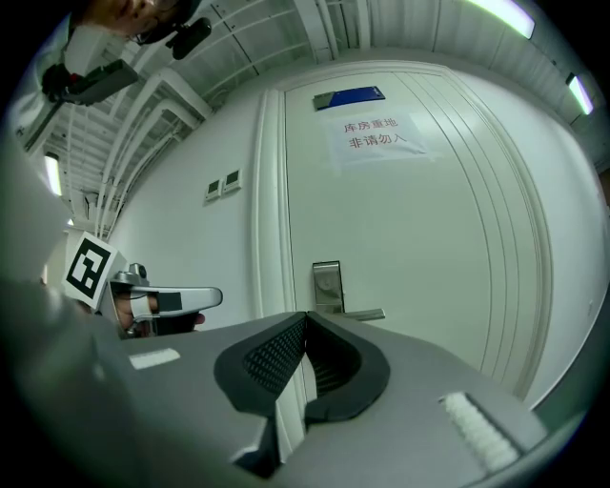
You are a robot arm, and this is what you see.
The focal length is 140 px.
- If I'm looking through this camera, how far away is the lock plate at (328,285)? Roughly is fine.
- 345 mm
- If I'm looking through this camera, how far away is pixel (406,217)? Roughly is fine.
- 315 mm
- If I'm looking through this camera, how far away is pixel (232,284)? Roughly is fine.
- 436 mm
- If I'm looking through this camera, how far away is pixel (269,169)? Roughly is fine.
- 439 mm
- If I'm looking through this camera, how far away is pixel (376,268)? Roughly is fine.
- 324 mm
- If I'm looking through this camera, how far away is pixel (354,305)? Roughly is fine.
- 327 mm
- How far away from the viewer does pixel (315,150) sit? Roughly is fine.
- 421 mm
